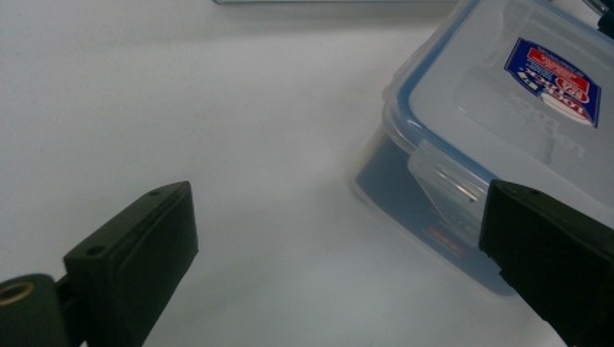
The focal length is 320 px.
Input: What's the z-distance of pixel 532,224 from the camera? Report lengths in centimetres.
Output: 8 centimetres.
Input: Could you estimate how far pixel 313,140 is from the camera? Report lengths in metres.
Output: 0.19 metres.
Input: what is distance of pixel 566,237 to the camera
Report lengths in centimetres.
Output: 7 centimetres.
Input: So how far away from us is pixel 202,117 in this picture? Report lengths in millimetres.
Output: 182 millimetres.
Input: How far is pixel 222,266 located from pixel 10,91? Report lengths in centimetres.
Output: 15 centimetres.
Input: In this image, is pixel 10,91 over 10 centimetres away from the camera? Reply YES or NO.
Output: YES.
